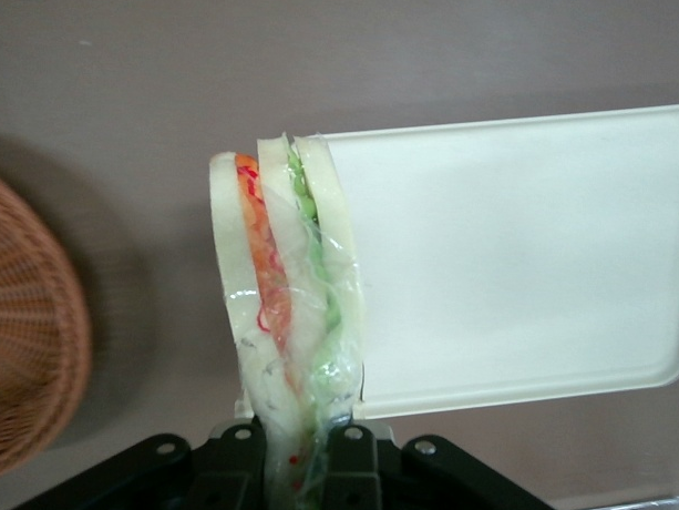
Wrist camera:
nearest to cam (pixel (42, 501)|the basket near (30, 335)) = Pixel (42, 501)
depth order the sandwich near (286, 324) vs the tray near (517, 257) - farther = The tray
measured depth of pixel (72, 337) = 13 inches
